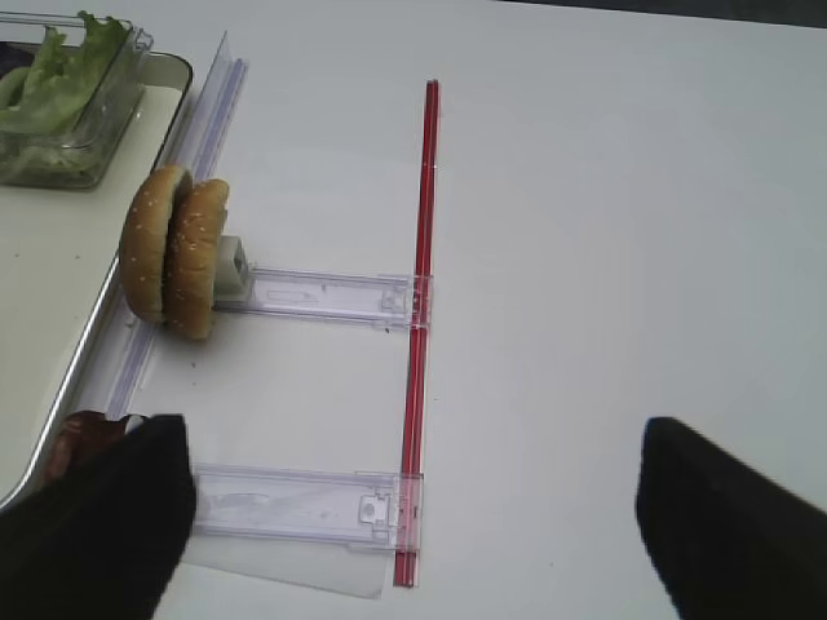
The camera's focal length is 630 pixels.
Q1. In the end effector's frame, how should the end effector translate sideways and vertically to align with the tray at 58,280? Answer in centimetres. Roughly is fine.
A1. left 22 cm, down 7 cm

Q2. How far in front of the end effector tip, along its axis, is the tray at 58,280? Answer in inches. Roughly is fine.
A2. 11 in

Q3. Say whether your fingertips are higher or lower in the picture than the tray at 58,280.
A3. lower

